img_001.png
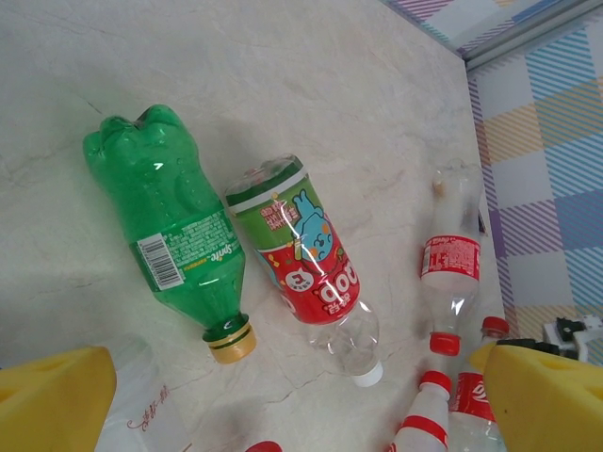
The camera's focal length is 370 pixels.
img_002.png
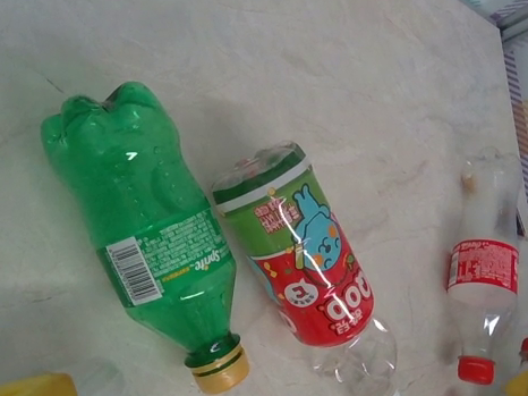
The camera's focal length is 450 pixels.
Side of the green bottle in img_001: left.
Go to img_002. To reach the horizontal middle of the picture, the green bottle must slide right.
